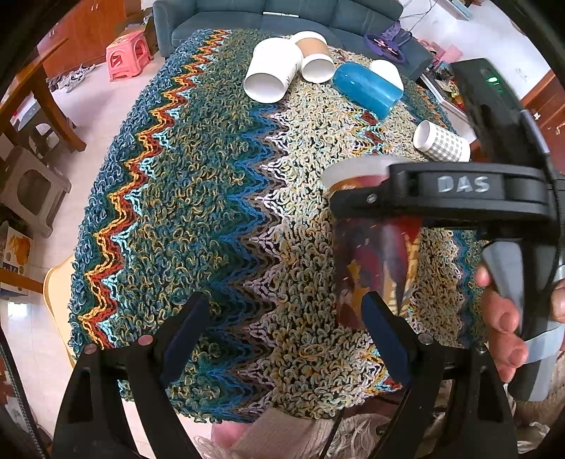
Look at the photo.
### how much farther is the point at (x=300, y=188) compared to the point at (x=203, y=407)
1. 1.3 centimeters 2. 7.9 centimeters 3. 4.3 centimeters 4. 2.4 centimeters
2

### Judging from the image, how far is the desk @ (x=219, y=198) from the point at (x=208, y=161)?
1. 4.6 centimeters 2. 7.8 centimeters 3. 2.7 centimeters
1

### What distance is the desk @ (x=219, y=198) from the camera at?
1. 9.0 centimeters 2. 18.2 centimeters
2

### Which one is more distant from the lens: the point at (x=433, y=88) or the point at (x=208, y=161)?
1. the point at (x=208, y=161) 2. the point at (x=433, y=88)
2

